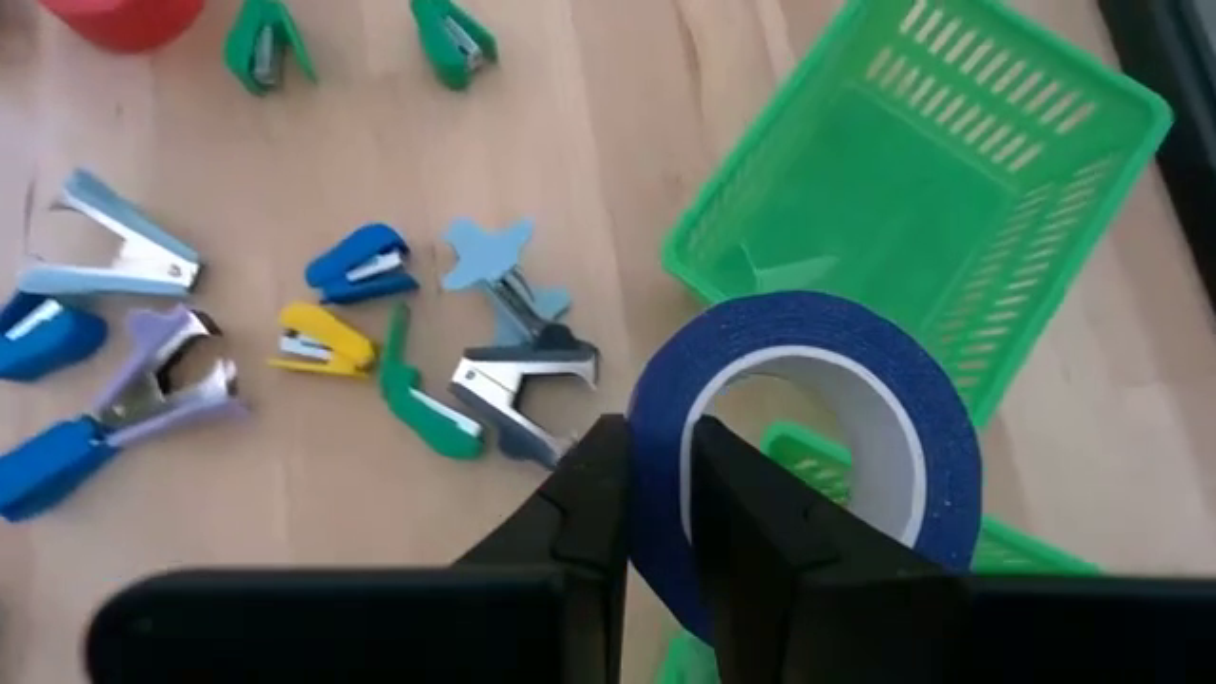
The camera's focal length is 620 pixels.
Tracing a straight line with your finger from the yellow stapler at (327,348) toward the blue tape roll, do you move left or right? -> right
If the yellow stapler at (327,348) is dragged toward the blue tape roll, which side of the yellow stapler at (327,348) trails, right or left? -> left
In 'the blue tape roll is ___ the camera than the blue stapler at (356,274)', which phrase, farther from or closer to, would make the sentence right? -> closer to
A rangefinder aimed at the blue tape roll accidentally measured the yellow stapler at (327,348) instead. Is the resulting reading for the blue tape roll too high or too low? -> too high
